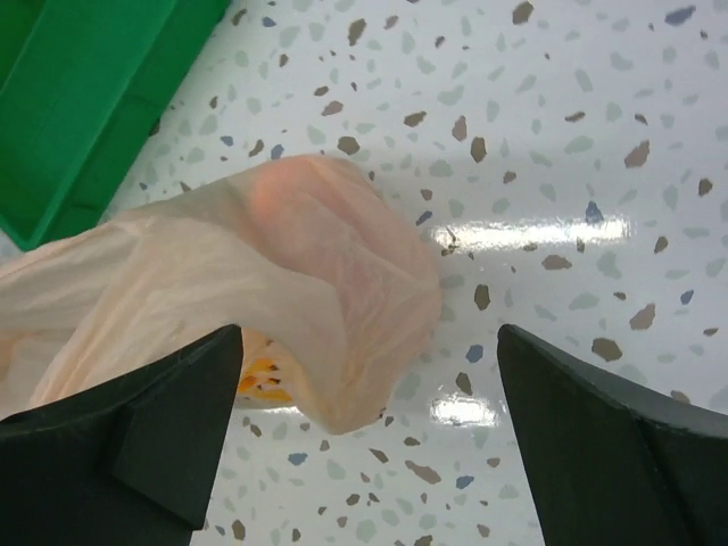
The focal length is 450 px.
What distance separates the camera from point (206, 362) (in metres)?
0.115

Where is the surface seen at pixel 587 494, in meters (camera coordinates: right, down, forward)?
(0.042, 0.042, 0.087)

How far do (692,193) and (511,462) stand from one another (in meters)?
0.239

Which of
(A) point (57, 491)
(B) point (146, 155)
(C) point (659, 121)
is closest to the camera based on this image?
(A) point (57, 491)

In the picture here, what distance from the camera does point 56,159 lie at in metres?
0.498

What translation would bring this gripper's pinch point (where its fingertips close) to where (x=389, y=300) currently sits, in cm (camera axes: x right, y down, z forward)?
(1.4, -0.2, 19.9)

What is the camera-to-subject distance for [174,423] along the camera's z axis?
9.8 centimetres

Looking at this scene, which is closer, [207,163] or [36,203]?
[207,163]

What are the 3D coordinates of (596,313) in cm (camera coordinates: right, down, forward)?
(16.7, 2.5, 33.3)

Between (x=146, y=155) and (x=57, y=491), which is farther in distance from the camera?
(x=146, y=155)

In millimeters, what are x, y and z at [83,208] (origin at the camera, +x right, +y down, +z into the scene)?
(-291, -72, 445)

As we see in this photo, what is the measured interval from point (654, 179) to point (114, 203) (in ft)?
1.656

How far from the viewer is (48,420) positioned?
0.068m

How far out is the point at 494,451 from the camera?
13.89 inches

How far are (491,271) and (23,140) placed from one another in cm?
54.7

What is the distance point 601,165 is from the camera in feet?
1.096

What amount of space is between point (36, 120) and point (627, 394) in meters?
0.639

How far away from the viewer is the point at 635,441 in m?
0.071

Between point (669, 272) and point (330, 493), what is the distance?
32.6cm

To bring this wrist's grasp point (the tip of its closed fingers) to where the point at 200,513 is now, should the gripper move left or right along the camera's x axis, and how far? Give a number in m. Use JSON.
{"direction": "left", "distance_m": 0.043}

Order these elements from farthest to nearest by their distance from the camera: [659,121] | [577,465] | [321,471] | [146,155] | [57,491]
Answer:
[146,155]
[321,471]
[659,121]
[577,465]
[57,491]

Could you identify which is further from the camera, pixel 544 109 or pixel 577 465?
pixel 544 109

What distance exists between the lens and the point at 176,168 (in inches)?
17.71

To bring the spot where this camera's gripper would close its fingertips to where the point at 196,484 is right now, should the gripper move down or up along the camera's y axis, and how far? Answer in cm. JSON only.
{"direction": "down", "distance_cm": 3.3}

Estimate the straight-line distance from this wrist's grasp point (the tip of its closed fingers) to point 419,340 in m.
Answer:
0.220

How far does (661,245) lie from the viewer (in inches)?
12.64

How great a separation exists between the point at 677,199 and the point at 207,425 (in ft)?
1.131
